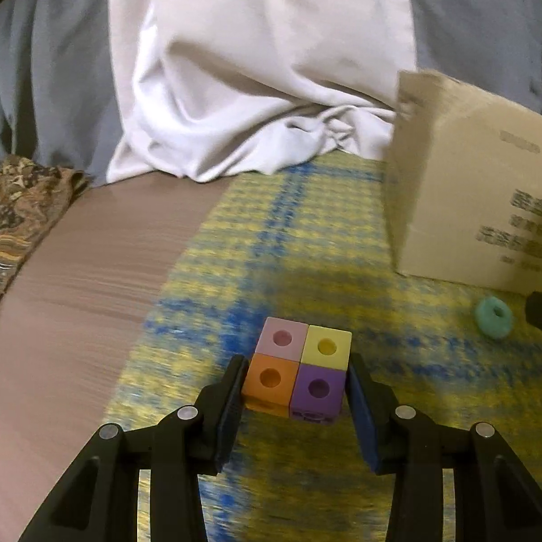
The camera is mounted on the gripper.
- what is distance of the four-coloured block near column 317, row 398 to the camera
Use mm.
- It's 99 mm away.
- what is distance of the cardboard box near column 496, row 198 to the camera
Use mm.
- It's 138 mm away.
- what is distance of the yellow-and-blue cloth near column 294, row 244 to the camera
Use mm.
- It's 237 mm away.
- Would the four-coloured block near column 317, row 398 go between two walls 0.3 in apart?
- no
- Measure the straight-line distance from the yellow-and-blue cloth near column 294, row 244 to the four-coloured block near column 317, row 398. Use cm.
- Just about 16.0 cm.
